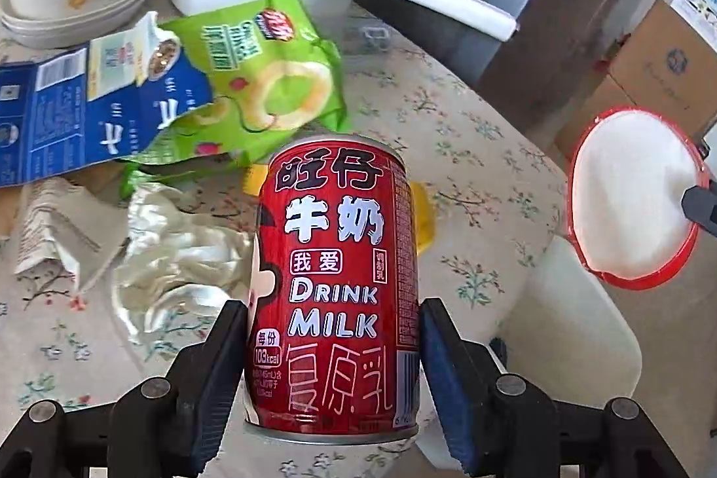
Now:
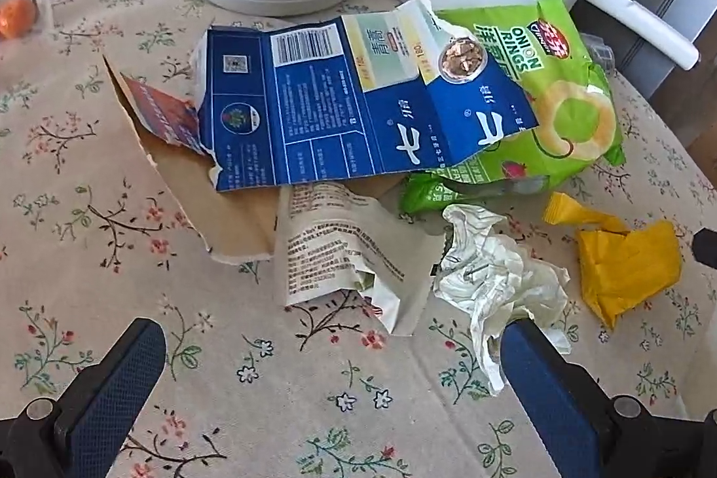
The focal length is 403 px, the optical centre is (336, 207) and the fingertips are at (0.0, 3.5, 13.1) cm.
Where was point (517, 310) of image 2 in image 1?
[162, 268]
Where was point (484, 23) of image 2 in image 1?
[215, 24]
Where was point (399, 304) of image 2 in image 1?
[80, 268]
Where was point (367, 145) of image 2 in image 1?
[82, 144]
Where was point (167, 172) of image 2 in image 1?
out of view
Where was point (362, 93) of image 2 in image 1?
[87, 103]
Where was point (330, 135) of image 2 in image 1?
[61, 139]
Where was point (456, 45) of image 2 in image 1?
[160, 48]
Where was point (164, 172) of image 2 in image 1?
out of view
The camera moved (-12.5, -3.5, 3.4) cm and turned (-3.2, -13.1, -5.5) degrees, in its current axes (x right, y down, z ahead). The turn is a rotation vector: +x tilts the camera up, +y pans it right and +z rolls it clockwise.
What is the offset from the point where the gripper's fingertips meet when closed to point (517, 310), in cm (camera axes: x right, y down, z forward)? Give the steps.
In image 1: (162, 268)
Lens distortion: too large to triangulate
Estimated depth: about 16.6 cm
Right of the camera: about 8.3 cm
Down from the camera: about 4.7 cm
From the fingertips = (right, down, depth) - fingertips = (8.3, 4.7, 16.6) - (0.0, 3.5, 13.1) = (8.3, 1.2, 3.5) cm
Between the fingers? no
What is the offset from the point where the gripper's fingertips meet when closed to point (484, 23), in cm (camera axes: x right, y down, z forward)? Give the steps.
In image 1: (215, 24)
Lens distortion: too large to triangulate
Estimated depth: about 26.2 cm
Right of the camera: about 11.0 cm
Down from the camera: about -13.6 cm
From the fingertips = (right, down, depth) - fingertips = (11.0, -13.6, 26.2) - (0.0, 3.5, 13.1) = (11.0, -17.1, 13.1) cm
Between the fingers? no
